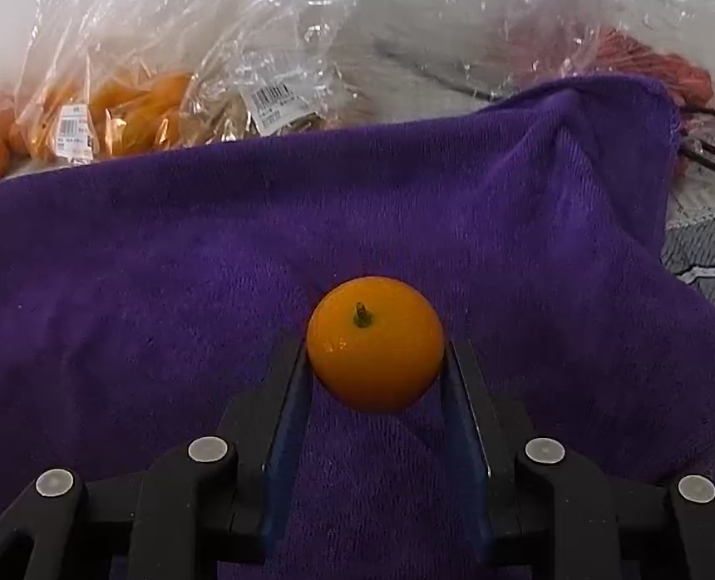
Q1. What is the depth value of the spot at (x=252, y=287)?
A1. In this image, the depth of the spot at (x=252, y=287) is roughly 206 mm.

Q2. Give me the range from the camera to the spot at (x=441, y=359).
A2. The camera sees the spot at (x=441, y=359) at a depth of 112 mm.

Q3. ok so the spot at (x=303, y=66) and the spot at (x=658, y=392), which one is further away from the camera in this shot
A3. Checking the spot at (x=303, y=66) against the spot at (x=658, y=392), the farther from the camera turns out to be the spot at (x=303, y=66).

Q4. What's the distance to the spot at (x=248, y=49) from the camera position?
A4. Along the camera's viewing axis, the spot at (x=248, y=49) is 241 mm out.

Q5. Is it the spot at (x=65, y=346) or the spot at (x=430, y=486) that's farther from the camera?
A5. Depth comparison of the spot at (x=65, y=346) and the spot at (x=430, y=486): the farther is the spot at (x=65, y=346).

